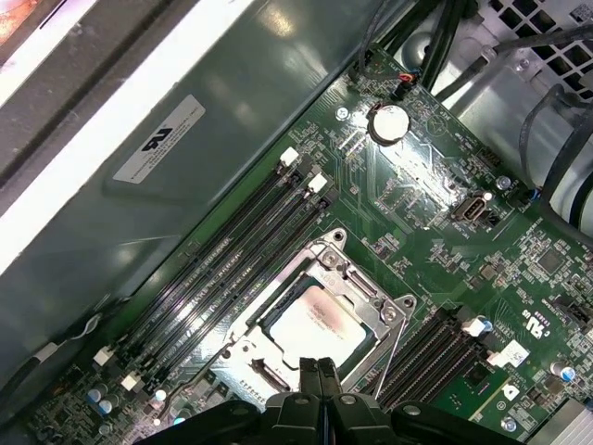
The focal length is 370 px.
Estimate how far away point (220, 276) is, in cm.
21.0
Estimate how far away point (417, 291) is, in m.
0.211
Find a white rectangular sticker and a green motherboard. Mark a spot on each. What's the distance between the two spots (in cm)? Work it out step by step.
White rectangular sticker: pixel (190, 110), depth: about 10.0 cm
Green motherboard: pixel (498, 264), depth: about 21.0 cm
Offset across the image: about 15.5 cm
Depth offset = 21.0 - 10.0 = 11.0 cm
Straight-line distance = sqrt(offset across the image^2 + depth offset^2) = sqrt(15.5^2 + 11.0^2) = 19.0 cm
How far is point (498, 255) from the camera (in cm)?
21.1
